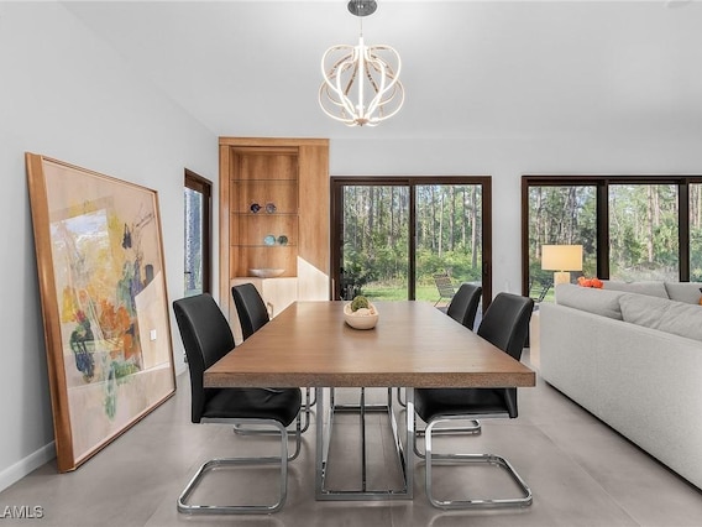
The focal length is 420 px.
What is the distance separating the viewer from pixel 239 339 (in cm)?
502

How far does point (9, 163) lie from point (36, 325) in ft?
2.69

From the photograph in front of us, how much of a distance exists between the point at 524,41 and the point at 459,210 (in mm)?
2621

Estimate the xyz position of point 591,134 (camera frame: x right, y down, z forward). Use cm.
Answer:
(282, -151, 491)

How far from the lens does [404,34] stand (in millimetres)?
2641

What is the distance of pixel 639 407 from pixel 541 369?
1.44m

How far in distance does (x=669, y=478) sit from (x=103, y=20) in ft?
13.0

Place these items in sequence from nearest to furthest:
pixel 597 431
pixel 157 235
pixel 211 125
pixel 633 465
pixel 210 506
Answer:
pixel 210 506, pixel 633 465, pixel 597 431, pixel 157 235, pixel 211 125

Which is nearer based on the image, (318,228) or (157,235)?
(157,235)

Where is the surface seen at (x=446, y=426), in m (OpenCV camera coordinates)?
(0.62, 1.05, 2.71)

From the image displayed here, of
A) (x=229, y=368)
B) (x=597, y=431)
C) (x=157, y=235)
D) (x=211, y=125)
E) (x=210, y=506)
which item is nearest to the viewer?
(x=229, y=368)

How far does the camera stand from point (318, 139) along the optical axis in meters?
5.07

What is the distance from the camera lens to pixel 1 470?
198 cm

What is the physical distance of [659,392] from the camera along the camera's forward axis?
2.12 metres

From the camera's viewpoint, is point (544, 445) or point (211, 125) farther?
point (211, 125)

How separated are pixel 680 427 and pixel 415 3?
8.32ft

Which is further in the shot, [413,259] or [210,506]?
[413,259]

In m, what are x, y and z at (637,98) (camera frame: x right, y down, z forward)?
(2.55, -1.47, 3.74)

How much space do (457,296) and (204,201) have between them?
322 centimetres

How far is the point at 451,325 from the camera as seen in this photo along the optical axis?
2069 mm

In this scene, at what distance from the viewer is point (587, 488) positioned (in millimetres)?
1983

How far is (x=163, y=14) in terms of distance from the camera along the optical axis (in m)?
2.44

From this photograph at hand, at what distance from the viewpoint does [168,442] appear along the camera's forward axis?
2506 mm
